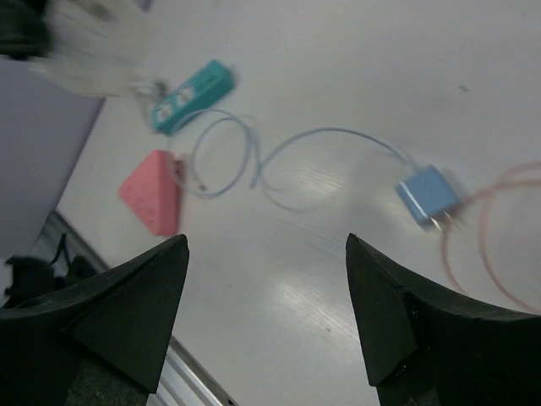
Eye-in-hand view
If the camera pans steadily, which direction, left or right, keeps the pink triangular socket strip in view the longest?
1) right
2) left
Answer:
2
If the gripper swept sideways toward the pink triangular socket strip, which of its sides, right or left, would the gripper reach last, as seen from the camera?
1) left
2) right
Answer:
1
